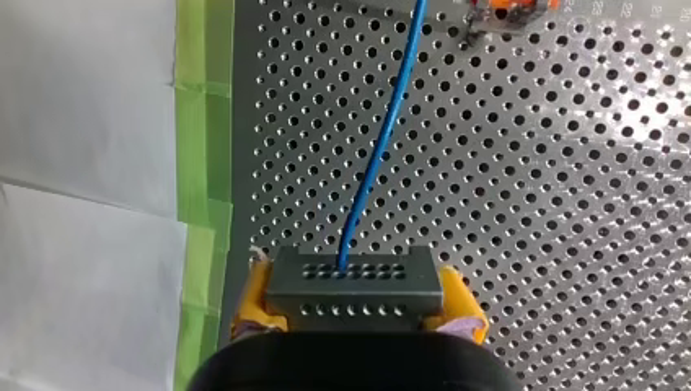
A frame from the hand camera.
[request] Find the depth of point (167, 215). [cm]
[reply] around 45.5 cm
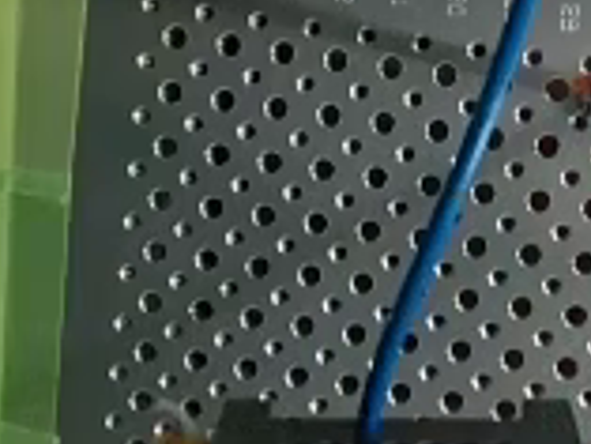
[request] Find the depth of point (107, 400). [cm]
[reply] around 44.7 cm
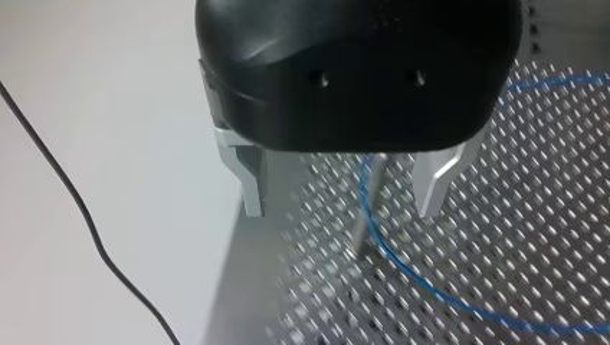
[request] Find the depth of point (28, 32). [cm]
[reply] around 49.6 cm
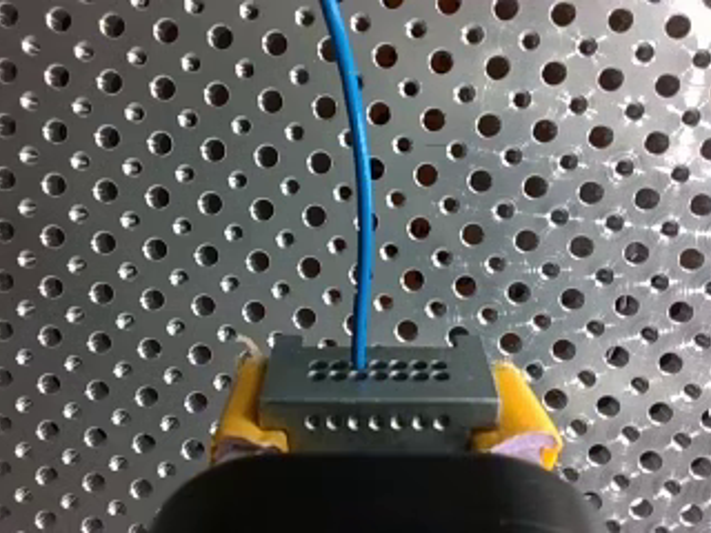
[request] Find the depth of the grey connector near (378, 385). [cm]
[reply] around 11.6 cm
